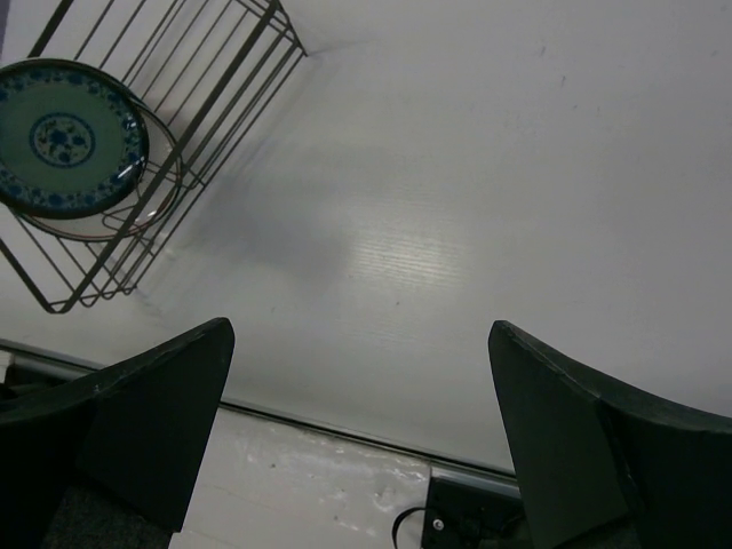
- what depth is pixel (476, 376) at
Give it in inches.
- In camera coordinates, pixel (476, 376) has a depth of 16.7 in.
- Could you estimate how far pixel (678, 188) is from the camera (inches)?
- Looking through the camera, pixel (678, 188) is about 14.8 in away.
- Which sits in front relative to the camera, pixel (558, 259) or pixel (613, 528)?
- Comparing how far pixel (558, 259) and pixel (613, 528) are from the camera, the nearer is pixel (613, 528).
